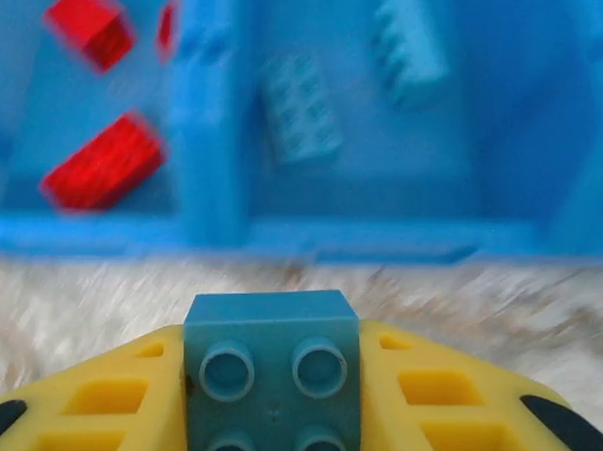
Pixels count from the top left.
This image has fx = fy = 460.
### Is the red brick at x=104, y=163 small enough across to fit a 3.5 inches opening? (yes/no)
Yes.

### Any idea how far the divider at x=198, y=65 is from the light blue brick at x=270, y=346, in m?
About 0.117 meters.

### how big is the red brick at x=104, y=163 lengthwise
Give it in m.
About 0.065 meters.

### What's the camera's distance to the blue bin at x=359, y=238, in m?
About 0.201 meters.

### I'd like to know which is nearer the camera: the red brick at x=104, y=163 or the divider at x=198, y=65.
The divider.

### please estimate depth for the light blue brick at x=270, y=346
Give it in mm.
About 79 millimeters.

